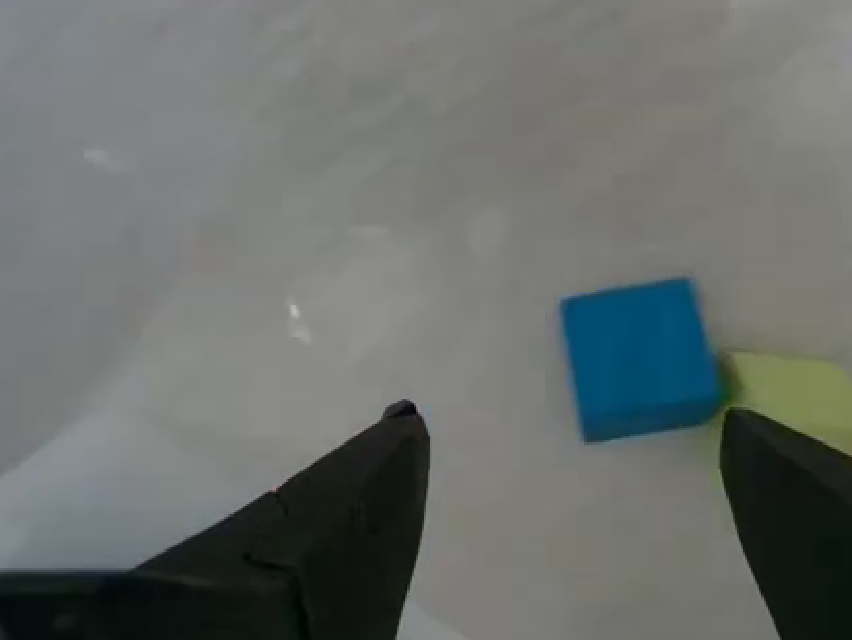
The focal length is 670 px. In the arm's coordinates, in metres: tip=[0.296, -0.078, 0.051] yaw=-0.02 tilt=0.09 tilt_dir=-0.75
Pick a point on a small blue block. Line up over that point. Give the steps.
Small blue block: pixel (639, 359)
Going straight down, the gripper lands at: (550, 325)
Offset right in the image ≈ 0.017 m
Offset up in the image ≈ -0.003 m
Image right, in the arm's axes = (cos(yaw), sin(yaw)) = (cos(-0.02), sin(-0.02)) = (1.000, -0.020)
Image up, in the arm's axes = (-sin(yaw), cos(yaw)) = (0.020, 1.000)
Move = offset right × image right + offset up × image up = 0.017 × (1.000, -0.020) + (-0.003) × (0.020, 1.000) = (0.017, -0.003) m
Goal = tip + move = (0.296, -0.078) + (0.017, -0.003) = (0.313, -0.081) m
Length of the move = √(0.017² + (-0.003)²) = 0.017 m
Lined up to begin with (within 0.02 m)? 0.017 < 0.02, so yes
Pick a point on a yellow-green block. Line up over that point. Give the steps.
Yellow-green block: pixel (811, 406)
Going straight down, the gripper lands at: (550, 325)
Offset right in the image ≈ 0.054 m
Offset up in the image ≈ -0.013 m
Image right, in the arm's axes = (cos(yaw), sin(yaw)) = (cos(-0.02), sin(-0.02)) = (1.000, -0.020)
Image up, in the arm's axes = (-sin(yaw), cos(yaw)) = (0.020, 1.000)
Move = offset right × image right + offset up × image up = 0.054 × (1.000, -0.020) + (-0.013) × (0.020, 1.000) = (0.054, -0.014) m
Goal = tip + move = (0.296, -0.078) + (0.054, -0.014) = (0.350, -0.092) m
Length of the move = √(0.054² + (-0.014)²) = 0.056 m
Lined up to begin with (within 0.02 m)? 0.056 ≥ 0.02, so no
